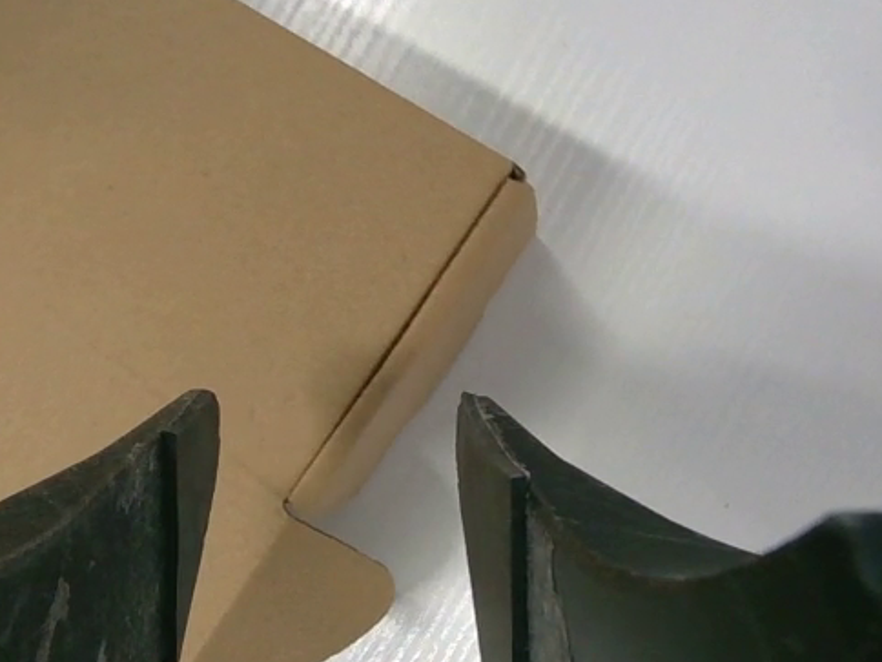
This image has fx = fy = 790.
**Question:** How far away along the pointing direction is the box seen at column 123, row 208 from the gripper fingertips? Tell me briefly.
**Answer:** 0.063 metres or so.

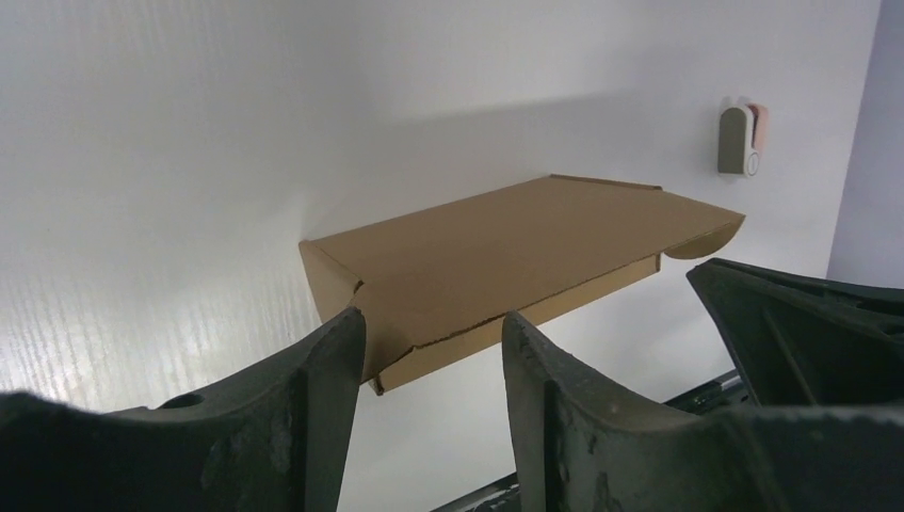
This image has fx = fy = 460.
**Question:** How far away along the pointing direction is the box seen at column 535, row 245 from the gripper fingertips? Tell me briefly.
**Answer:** 0.056 metres or so.

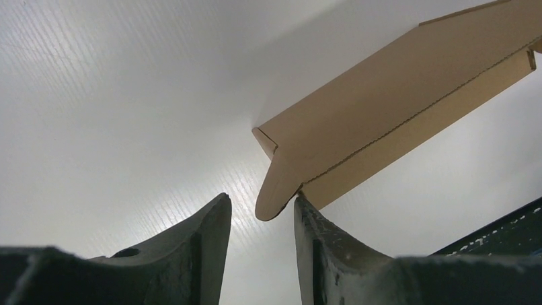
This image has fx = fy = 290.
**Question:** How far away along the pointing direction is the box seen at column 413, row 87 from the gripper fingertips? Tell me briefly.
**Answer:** 0.054 metres or so.

